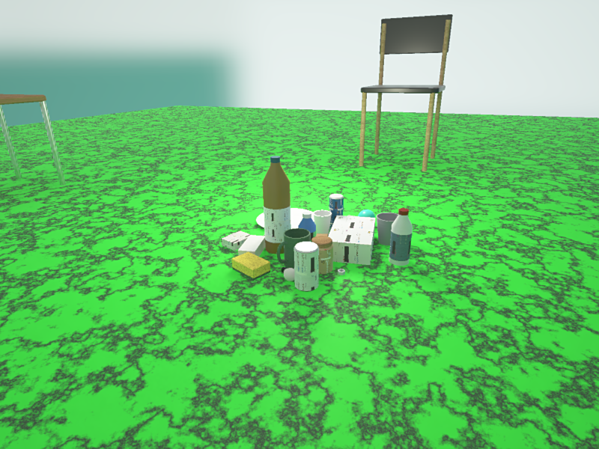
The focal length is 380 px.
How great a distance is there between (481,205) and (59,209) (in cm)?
185.8

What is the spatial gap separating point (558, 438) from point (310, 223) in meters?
0.779

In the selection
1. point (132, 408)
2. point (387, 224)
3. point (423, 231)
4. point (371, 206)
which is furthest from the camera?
point (371, 206)

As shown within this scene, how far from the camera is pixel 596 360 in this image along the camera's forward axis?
78.5 cm

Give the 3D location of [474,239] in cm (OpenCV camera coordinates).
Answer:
(61.2, 5.1, 134.8)

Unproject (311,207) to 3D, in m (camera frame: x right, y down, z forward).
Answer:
(0.054, -0.073, 1.679)

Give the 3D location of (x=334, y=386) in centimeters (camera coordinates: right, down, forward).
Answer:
(6.6, 30.7, 73.0)

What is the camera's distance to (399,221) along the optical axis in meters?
1.137

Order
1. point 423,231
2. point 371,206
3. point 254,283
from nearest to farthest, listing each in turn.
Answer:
point 254,283
point 423,231
point 371,206

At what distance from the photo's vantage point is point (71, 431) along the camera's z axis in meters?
0.646

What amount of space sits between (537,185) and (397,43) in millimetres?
1205

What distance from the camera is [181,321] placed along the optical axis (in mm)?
927

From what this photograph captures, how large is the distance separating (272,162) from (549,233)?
1.032m

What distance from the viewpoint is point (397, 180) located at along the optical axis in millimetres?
2064

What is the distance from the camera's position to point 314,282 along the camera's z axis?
1035 millimetres

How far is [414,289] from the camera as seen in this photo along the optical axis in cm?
104.8

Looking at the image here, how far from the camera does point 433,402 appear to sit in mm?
692

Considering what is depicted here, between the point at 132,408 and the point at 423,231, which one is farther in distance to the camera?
the point at 423,231

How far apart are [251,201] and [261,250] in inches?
21.33

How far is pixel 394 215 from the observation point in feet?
4.368

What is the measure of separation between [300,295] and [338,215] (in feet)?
1.474

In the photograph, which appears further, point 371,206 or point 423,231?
point 371,206
